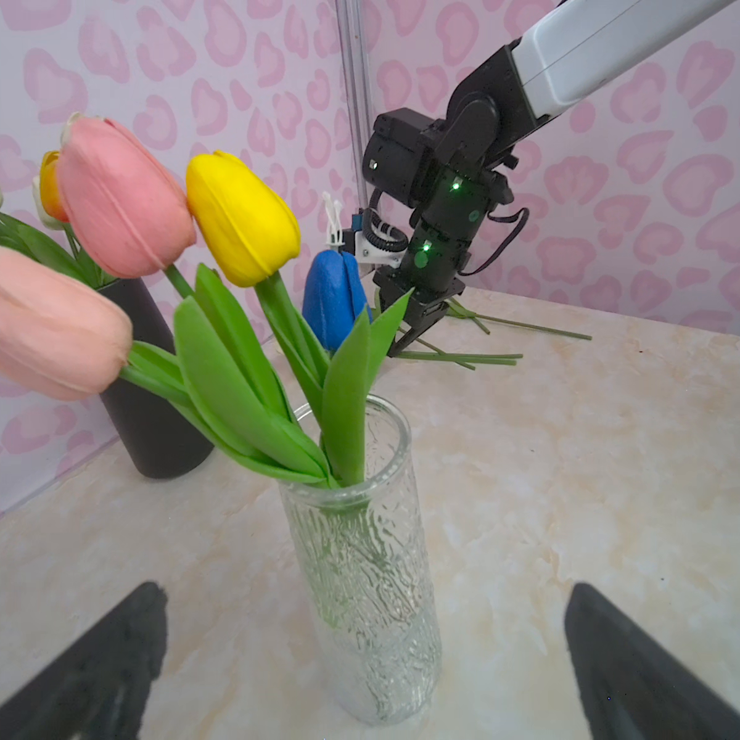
| fingertip move to the orange tulip seen at (53, 335) (L/R, U/D, F/B) (inches) | left: 3.3, up: 1.7 and forward: 1.8 |
| Up or down in image to aim the fingers at the blue tulip seen at (333, 299) | up |
| gripper move toward the green leaf seen at (345, 389) (inches) | left: 0.2, up: 0.3 and forward: 3.2 |
| the blue tulip seen at (333, 299) offset from the jaw tips along pointing direction (inches) | 4.6 |
| end effector lateral offset to the blue tulip seen at (333, 299) (inches) | left: 0.4 |
